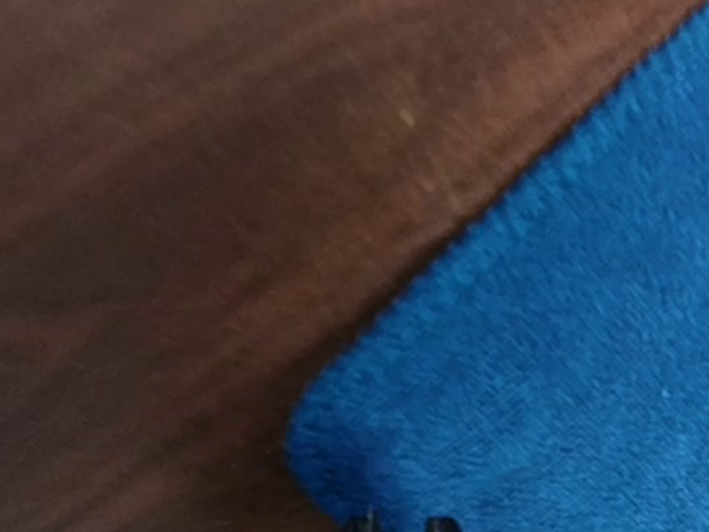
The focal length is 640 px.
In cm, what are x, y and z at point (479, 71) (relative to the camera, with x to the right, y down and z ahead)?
(2.1, -3.3, 10.4)

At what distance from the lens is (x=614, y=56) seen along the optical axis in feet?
0.342

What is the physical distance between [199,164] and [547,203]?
5.9cm

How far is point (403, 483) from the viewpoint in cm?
10.8

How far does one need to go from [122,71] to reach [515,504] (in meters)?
0.103

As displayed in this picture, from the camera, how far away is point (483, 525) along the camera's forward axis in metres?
0.109

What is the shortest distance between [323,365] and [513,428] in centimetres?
3.5

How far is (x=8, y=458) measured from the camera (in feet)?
0.353

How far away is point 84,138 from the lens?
10.4 centimetres

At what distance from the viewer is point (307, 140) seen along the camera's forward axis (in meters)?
0.104

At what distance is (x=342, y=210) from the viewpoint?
0.346ft

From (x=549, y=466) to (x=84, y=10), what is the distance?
117 mm

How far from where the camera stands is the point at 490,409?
10.7cm

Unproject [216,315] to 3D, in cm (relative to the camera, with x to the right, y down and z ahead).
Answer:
(-2.3, 0.8, 10.6)

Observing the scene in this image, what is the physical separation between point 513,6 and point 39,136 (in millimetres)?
87

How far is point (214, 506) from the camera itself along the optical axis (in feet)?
0.357

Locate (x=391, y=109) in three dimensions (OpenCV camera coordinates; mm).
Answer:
(6, -26, 104)
